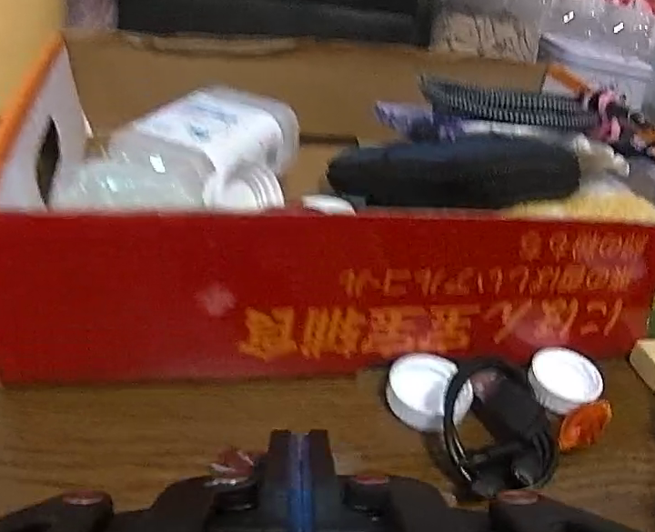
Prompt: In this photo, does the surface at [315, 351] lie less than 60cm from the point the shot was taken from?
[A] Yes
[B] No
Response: A

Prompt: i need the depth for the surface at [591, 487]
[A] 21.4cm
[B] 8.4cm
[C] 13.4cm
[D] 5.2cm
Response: A

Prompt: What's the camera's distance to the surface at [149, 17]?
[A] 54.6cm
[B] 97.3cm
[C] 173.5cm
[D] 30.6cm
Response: A

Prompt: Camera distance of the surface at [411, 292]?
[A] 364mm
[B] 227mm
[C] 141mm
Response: B

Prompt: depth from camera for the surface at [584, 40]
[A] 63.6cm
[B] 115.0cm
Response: A

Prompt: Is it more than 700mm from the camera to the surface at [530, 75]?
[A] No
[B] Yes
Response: A

